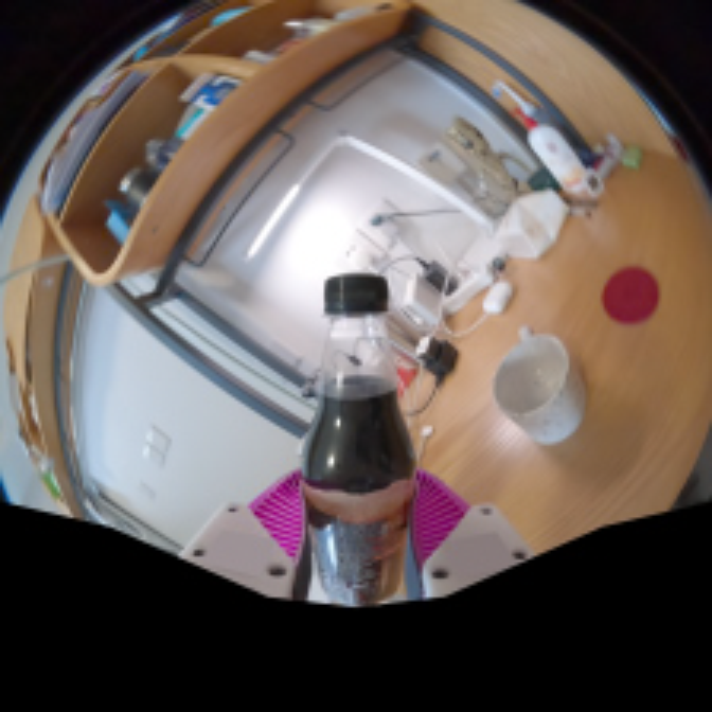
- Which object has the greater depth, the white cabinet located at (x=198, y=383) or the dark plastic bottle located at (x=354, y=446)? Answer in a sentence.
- Depth comparison of the white cabinet located at (x=198, y=383) and the dark plastic bottle located at (x=354, y=446): the farther is the white cabinet.
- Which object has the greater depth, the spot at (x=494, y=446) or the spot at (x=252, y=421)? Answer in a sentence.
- Depth comparison of the spot at (x=494, y=446) and the spot at (x=252, y=421): the farther is the spot at (x=252, y=421).
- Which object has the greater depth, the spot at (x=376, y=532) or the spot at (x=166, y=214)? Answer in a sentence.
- Depth comparison of the spot at (x=376, y=532) and the spot at (x=166, y=214): the farther is the spot at (x=166, y=214).
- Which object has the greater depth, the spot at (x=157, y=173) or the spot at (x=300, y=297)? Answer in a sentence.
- Depth comparison of the spot at (x=157, y=173) and the spot at (x=300, y=297): the farther is the spot at (x=300, y=297).
